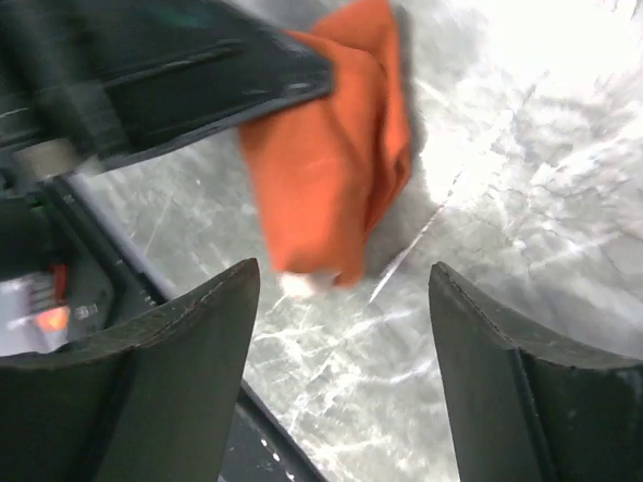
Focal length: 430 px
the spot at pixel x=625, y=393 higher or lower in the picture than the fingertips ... Lower.
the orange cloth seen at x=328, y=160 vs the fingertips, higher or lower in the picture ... Higher.
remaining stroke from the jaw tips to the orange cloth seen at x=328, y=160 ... 0.036 metres.
